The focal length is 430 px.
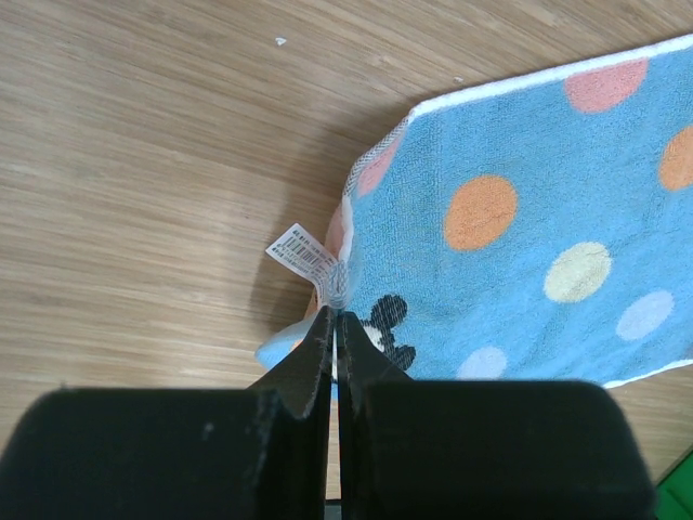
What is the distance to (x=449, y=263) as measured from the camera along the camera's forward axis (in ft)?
0.797

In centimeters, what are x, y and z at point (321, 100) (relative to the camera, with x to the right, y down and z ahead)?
(-1.2, -7.1, 18.5)

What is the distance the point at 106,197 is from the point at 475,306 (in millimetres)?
208

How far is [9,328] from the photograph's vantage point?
0.668ft

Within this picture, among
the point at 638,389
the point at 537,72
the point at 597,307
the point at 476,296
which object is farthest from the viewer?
the point at 638,389

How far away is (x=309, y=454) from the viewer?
52mm

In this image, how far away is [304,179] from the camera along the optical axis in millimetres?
201

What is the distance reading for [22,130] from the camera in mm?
164

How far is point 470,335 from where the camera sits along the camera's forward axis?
0.275 m

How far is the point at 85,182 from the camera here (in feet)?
0.587

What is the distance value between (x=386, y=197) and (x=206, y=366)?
13.9 cm

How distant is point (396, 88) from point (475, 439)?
0.601 feet

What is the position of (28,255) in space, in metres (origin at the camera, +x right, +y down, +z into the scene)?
(-0.143, -0.003, 0.189)

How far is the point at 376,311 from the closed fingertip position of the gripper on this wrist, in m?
0.096

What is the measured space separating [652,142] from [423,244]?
0.141m

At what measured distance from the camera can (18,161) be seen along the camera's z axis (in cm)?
17.0

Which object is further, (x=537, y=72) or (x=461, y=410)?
(x=537, y=72)

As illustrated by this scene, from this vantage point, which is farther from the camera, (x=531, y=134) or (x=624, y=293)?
(x=624, y=293)

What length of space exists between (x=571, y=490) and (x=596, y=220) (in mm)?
263

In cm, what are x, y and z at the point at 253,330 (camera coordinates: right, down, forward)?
(-5.2, 3.8, 23.8)

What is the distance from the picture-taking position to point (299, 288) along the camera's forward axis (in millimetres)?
231

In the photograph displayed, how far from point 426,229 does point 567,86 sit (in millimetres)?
98

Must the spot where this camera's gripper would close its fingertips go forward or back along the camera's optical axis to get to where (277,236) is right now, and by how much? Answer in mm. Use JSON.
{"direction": "forward", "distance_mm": 64}

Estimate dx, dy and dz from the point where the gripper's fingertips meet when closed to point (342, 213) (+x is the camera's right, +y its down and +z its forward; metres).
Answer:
(0.001, -0.042, 0.056)

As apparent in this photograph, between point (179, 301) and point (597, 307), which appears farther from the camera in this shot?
point (597, 307)

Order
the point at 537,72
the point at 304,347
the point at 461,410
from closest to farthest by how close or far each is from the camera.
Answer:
1. the point at 461,410
2. the point at 304,347
3. the point at 537,72

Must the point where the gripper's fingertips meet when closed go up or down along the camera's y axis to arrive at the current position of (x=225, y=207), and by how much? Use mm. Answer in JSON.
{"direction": "up", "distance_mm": 44}
